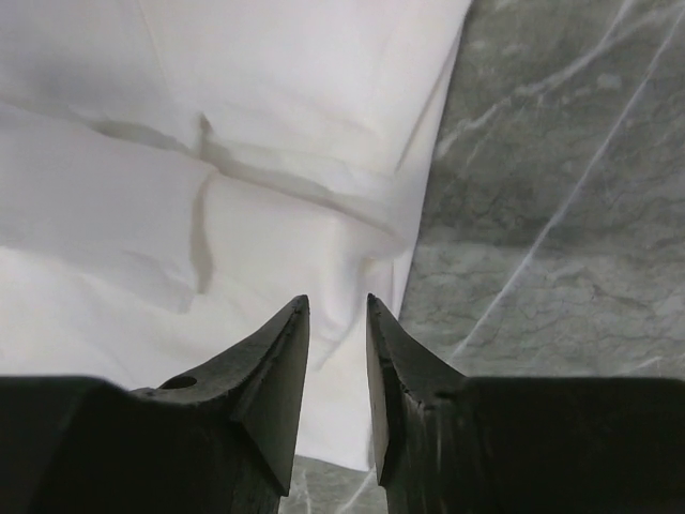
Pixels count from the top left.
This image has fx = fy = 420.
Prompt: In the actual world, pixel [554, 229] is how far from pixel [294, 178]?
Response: 11.9 centimeters

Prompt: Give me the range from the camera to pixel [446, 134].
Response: 17.7 centimeters

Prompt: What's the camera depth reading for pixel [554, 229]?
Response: 18.6 centimeters

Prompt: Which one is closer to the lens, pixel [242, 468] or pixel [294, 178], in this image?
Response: pixel [242, 468]

